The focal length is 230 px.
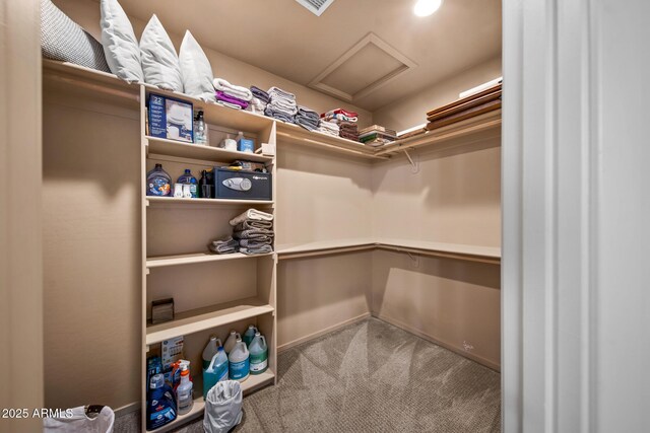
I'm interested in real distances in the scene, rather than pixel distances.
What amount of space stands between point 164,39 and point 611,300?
190cm

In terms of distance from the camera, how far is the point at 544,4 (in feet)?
1.08

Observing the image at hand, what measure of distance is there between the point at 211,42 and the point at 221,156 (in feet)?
2.79

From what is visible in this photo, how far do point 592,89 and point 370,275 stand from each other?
2.61m

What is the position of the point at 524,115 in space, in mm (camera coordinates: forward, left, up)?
(353, -301, 153)

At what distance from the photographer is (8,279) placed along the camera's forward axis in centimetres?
28

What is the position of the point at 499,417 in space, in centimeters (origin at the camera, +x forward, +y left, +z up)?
(142, -106, -122)

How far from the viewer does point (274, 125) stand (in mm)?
1669

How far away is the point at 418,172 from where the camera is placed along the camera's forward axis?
230cm

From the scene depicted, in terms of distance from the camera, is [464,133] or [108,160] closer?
[108,160]

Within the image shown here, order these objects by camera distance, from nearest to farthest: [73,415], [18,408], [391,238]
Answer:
[18,408] → [73,415] → [391,238]

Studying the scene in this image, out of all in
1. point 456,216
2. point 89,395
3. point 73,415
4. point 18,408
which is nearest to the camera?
point 18,408

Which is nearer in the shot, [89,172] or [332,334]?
[89,172]

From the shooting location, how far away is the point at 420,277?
228 cm

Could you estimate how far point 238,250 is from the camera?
1640 millimetres

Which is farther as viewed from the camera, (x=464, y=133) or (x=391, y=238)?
(x=391, y=238)

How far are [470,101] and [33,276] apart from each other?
2.06 m

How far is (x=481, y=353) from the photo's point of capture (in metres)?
1.88

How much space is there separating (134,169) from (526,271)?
190 cm

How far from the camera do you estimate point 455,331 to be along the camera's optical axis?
203 centimetres

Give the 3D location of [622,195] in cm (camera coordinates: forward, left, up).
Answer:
(31, -39, 3)

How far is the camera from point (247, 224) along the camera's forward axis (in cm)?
160

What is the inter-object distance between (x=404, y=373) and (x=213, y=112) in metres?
2.31
